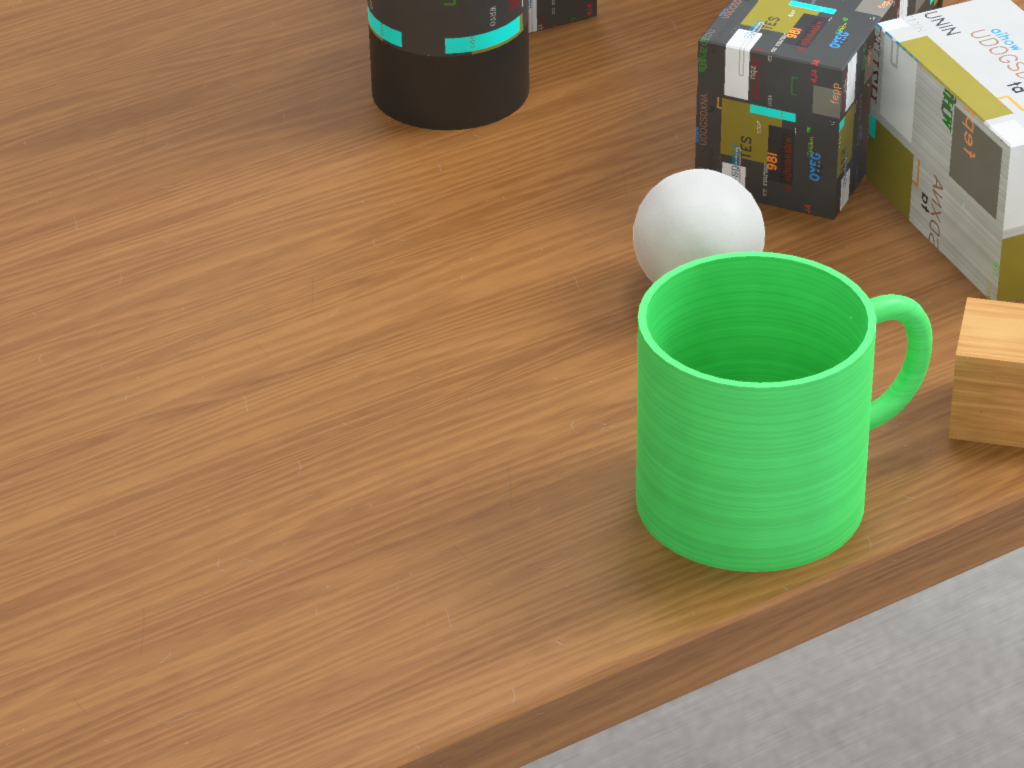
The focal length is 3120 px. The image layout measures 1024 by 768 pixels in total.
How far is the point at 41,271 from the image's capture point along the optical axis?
1.38m

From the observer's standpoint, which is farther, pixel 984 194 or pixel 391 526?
pixel 984 194

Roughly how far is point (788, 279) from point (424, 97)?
295 mm

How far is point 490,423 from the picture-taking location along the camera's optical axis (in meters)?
1.28

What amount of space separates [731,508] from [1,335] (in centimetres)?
34.6

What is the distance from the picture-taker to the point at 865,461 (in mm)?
1211

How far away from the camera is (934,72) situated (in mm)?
1346

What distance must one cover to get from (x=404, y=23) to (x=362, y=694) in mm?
406

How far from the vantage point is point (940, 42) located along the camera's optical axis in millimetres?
1367

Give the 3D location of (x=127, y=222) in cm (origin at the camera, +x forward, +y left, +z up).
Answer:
(140.9, 17.4, 7.3)

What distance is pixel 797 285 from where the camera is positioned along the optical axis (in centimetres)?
122.4

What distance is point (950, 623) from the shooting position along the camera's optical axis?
2201 millimetres

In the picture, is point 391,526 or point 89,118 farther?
point 89,118

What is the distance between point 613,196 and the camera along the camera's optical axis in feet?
4.66

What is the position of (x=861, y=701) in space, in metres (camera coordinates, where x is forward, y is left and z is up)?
(2.136, -0.239, -0.217)

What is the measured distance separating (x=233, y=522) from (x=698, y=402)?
19.8cm

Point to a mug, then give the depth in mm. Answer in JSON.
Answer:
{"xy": [769, 440], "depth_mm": 1165}

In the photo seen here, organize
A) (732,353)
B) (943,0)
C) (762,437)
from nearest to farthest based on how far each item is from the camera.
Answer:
(762,437) < (732,353) < (943,0)
